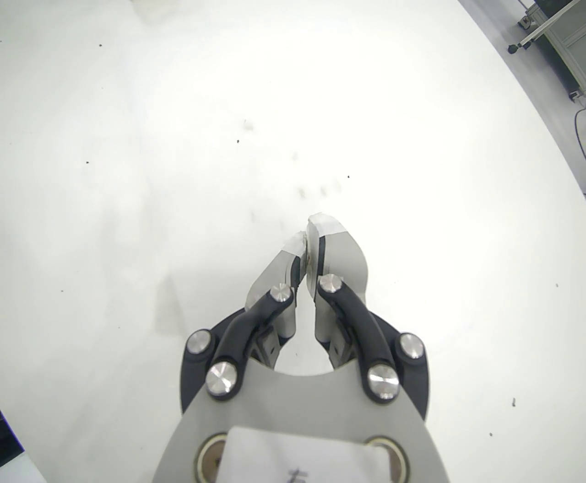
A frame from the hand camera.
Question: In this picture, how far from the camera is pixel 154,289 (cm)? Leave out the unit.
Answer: 13.6

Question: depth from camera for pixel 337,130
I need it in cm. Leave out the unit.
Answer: 18.2

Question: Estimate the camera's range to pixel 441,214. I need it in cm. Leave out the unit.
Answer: 18.7

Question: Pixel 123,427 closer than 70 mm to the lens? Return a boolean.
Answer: false

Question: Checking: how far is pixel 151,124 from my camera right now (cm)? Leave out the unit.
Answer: 15.2

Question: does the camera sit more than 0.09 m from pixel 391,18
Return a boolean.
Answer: true

